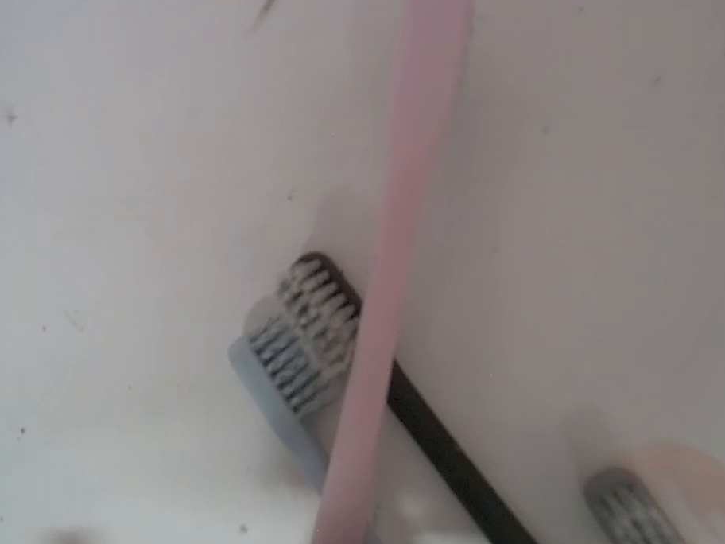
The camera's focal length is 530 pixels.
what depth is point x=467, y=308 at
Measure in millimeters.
It's about 107 millimeters away.
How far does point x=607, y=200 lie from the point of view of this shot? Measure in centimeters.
Roughly 10.3 centimeters.
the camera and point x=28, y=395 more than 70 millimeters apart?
yes
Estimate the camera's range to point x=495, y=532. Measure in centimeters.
10.4 centimeters, roughly.
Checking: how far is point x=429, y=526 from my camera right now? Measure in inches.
Around 4.4 inches.
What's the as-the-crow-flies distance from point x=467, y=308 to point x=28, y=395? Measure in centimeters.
Best guess: 10.4 centimeters.
